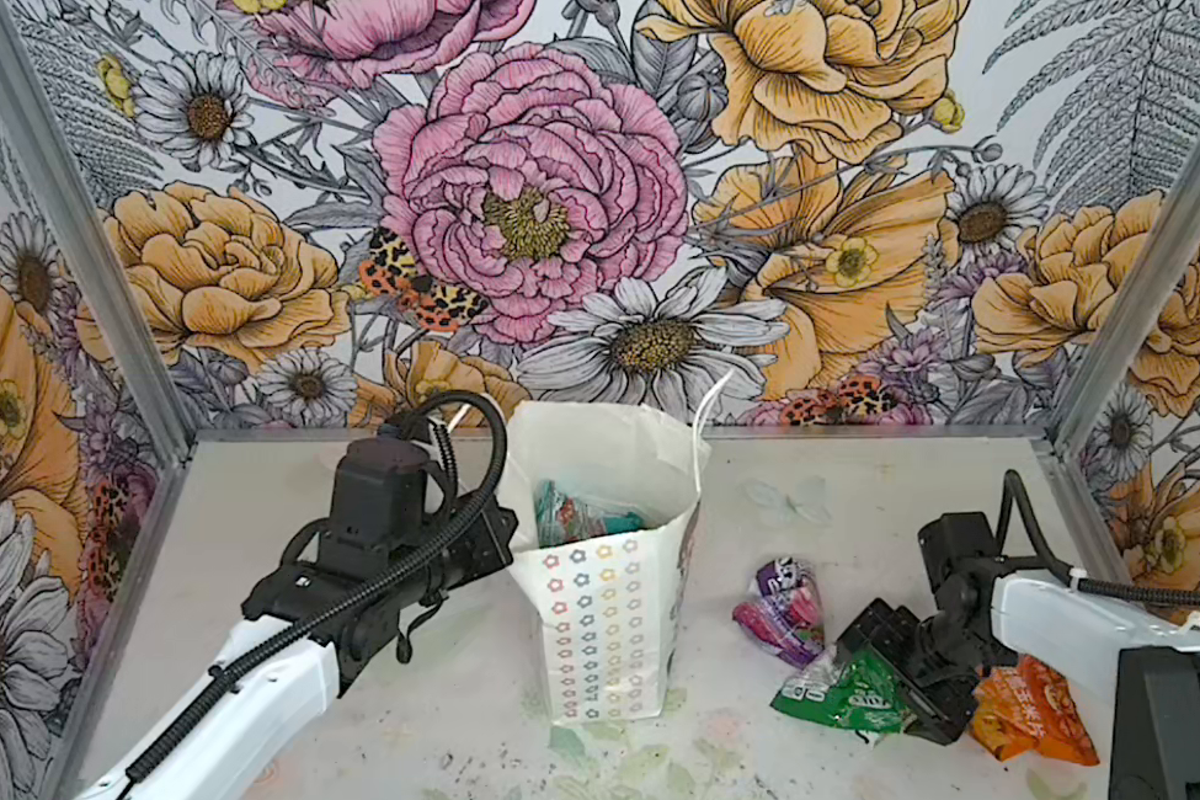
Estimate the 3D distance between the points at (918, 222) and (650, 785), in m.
0.678
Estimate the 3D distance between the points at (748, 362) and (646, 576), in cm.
47.9
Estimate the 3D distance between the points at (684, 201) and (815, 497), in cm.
40.4
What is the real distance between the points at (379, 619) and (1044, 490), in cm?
93.4
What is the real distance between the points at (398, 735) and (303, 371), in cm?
50.5
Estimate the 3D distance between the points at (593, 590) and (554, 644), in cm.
7.2
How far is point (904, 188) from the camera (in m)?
1.015
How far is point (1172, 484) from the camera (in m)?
1.073
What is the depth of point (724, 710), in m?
0.978
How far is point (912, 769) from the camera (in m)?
0.941
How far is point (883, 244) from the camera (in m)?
1.064
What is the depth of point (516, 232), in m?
1.050
